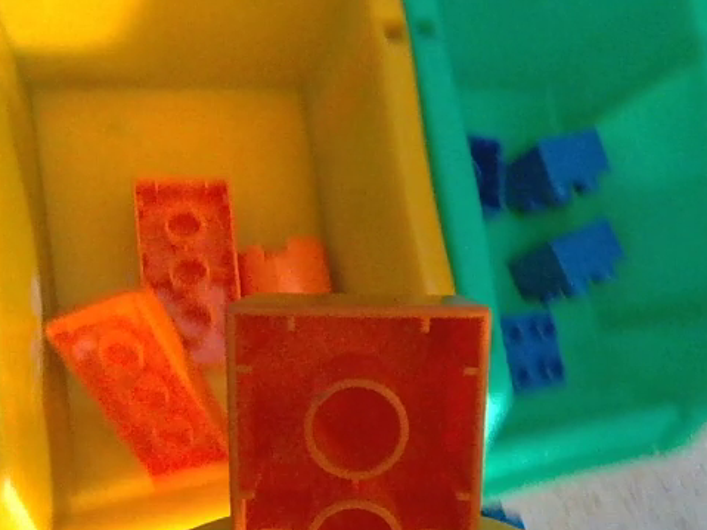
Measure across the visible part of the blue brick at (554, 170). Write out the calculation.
Real size ≈ 2.6 cm
Opposite edges: (547, 140), (562, 204)
Size in pixels = √((562 − 547)² + (204 − 140)²) = 66 px
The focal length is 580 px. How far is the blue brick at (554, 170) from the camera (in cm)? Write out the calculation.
Distance = focal length × real size ÷ size in pixels = 580 × 2.6 ÷ 66 = 22.8 cm
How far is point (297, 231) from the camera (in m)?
0.223
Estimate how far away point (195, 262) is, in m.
0.189
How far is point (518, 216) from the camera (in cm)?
25.3
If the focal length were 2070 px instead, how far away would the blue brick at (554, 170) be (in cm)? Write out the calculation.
Distance = focal length × real size ÷ size in pixels = 2070 × 2.6 ÷ 66 = 81.5 cm
